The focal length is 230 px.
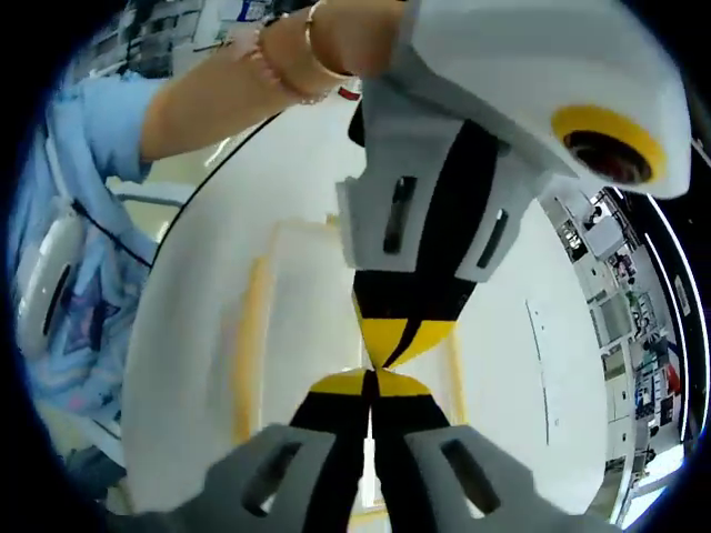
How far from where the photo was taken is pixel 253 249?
218 mm

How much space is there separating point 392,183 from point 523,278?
1.586 feet

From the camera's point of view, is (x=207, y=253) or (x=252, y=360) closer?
(x=252, y=360)

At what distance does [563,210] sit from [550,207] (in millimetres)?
196

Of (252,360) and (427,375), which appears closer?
(252,360)

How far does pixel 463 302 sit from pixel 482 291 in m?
0.267

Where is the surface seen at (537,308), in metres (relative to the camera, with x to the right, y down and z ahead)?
(0.352, 0.082, 0.392)

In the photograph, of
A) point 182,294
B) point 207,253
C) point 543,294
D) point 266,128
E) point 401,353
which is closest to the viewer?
point 401,353

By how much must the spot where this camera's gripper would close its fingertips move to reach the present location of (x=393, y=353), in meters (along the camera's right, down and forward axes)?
(0.002, -0.011, -0.011)

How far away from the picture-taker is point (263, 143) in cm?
31.0

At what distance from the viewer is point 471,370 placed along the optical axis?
0.815 ft

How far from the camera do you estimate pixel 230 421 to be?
130 millimetres

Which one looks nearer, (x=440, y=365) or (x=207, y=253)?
(x=207, y=253)

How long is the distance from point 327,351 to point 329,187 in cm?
22.2

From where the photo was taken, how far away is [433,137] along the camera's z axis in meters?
0.062

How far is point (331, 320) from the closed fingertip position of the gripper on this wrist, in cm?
9.9

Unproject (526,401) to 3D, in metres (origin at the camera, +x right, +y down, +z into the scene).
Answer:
(0.243, 0.206, 0.258)

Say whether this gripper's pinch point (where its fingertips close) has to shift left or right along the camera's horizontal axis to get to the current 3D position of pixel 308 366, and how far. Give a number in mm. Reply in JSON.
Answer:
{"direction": "left", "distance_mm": 63}

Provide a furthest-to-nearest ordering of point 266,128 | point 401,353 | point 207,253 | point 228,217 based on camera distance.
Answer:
point 266,128
point 228,217
point 207,253
point 401,353

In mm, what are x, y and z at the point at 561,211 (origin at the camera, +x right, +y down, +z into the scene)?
(2356, -702, 2075)

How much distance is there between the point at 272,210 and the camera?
25.1 cm

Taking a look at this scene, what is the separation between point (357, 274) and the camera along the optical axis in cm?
9.2

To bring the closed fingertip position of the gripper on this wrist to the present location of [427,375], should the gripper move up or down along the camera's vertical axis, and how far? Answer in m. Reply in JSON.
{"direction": "down", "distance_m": 0.057}

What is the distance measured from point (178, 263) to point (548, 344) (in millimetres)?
600

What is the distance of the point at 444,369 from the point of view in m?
0.235

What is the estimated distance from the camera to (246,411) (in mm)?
140

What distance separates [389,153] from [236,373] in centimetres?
18.8
